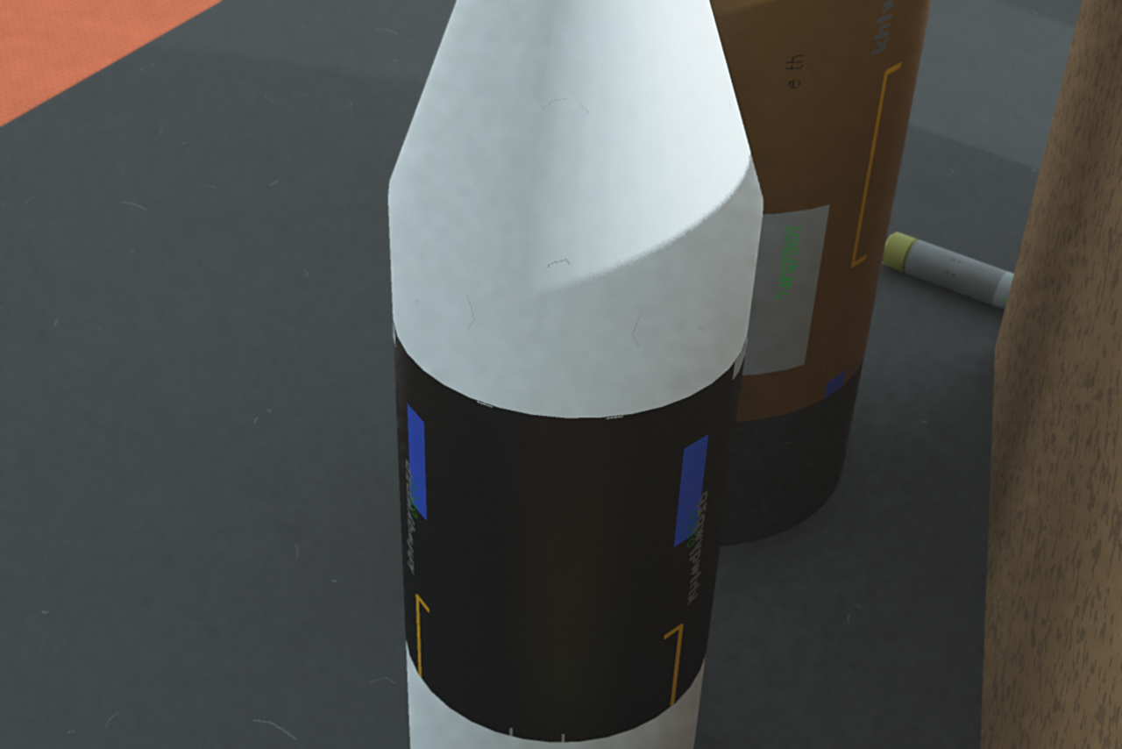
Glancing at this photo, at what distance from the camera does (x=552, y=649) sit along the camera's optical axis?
0.257 metres

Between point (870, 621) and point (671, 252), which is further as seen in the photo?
point (870, 621)

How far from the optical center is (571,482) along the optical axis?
234mm

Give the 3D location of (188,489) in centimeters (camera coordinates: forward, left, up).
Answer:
(38.5, 9.7, -3.0)

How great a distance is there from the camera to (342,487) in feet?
1.272

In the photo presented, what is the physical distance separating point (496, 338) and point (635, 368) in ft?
0.071

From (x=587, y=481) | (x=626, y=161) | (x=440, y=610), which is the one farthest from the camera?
(x=440, y=610)

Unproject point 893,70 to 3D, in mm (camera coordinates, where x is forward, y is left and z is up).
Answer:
(313, -70, 64)

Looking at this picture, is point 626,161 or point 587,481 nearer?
point 626,161

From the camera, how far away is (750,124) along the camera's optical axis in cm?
30.4

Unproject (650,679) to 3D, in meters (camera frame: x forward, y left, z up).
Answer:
(0.269, -0.016, -0.055)

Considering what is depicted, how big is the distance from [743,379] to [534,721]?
0.108 m

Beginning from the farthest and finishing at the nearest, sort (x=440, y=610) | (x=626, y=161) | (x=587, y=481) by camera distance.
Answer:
1. (x=440, y=610)
2. (x=587, y=481)
3. (x=626, y=161)

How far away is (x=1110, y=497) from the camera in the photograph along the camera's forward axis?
0.752 ft

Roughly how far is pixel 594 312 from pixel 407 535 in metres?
0.072

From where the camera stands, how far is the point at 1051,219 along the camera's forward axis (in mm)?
367

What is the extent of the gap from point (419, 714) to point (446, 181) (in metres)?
0.120

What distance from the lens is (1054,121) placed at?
0.398 m

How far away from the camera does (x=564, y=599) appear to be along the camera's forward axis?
25.0 centimetres

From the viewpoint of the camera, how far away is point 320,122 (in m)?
0.557

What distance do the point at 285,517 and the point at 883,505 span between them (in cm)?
15.5

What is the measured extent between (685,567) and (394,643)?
0.359 feet
